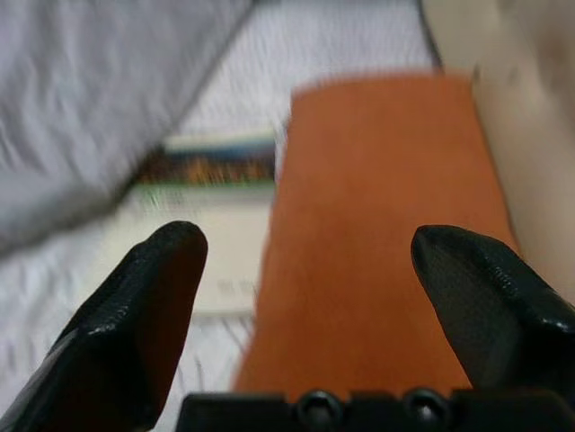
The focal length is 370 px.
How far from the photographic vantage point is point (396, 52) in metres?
0.710

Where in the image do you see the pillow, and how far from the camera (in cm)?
(378,233), 29.1 cm

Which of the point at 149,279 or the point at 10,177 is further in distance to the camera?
the point at 10,177

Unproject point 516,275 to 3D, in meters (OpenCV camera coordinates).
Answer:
(0.042, 0.012, 0.067)

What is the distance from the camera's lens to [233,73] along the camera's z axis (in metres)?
0.670

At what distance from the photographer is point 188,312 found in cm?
8.9

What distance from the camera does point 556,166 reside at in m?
0.288

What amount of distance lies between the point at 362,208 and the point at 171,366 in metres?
0.253

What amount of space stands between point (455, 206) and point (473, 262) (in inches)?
9.80

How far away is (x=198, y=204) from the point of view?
1.499ft

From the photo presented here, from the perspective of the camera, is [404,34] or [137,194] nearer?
[137,194]

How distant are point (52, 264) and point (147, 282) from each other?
40.7cm

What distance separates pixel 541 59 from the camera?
0.339 m

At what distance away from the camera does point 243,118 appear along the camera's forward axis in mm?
579

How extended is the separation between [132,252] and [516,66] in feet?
1.427

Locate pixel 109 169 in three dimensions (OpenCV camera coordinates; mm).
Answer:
(-220, -52, 447)

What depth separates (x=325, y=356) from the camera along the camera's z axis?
9.68 inches

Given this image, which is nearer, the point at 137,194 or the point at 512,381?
the point at 512,381
